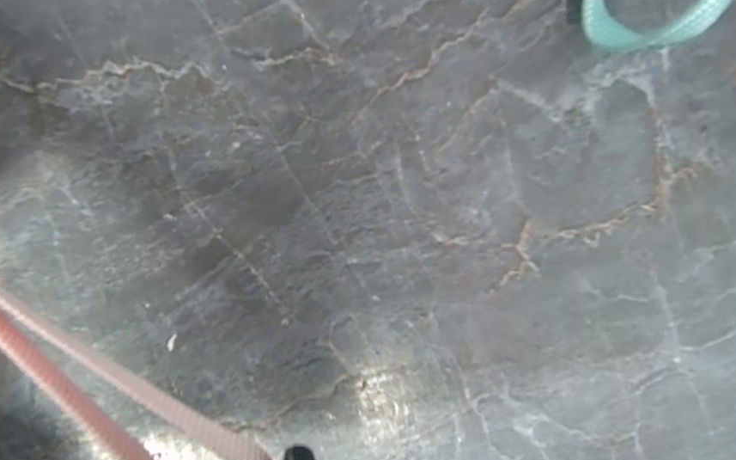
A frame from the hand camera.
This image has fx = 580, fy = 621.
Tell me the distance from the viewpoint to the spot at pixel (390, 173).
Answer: Close to 12.0 centimeters.
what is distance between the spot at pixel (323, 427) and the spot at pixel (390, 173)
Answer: Roughly 5.3 centimeters.
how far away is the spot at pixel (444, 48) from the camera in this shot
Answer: 11.8 centimeters from the camera.
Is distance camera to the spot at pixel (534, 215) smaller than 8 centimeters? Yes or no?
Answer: no
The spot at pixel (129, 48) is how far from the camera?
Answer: Estimated at 10.3 centimeters.
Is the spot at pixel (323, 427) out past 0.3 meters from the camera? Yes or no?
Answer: no
